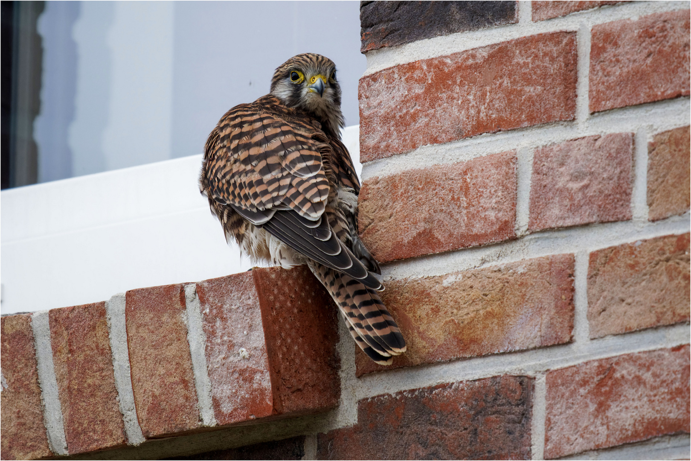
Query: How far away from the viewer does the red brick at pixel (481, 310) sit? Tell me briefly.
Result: About 0.842 meters.
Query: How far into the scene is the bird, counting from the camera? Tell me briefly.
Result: About 0.965 meters.
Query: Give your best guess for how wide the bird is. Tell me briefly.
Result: About 0.126 meters across.
